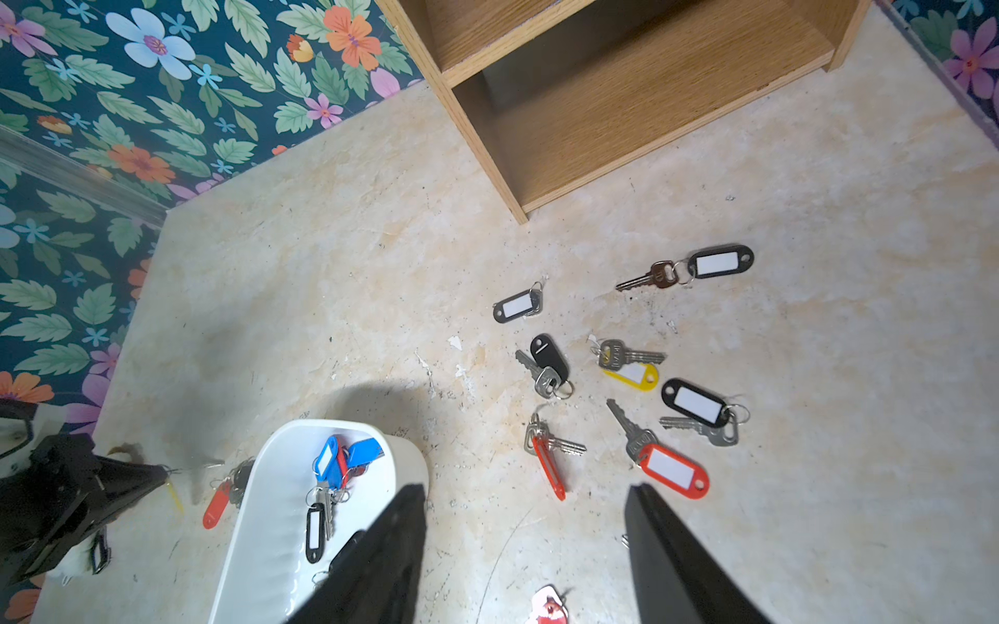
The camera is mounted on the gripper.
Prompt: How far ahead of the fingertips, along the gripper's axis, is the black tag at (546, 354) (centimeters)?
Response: 20.6

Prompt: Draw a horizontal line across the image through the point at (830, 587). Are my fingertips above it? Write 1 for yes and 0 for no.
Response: 1

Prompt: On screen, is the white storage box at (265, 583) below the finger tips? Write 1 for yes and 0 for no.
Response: 1

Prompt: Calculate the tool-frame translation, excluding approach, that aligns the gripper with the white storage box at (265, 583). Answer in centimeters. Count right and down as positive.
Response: [-22.7, 26.3]

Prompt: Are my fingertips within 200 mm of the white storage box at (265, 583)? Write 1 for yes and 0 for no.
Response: 0

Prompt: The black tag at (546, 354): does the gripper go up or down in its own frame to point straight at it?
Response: down

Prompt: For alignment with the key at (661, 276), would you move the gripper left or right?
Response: right

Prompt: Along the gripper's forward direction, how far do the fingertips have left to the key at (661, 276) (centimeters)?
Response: 22.4

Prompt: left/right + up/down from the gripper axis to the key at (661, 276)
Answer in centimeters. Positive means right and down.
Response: [12.6, 2.9]

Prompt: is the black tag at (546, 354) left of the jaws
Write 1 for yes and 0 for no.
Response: 0

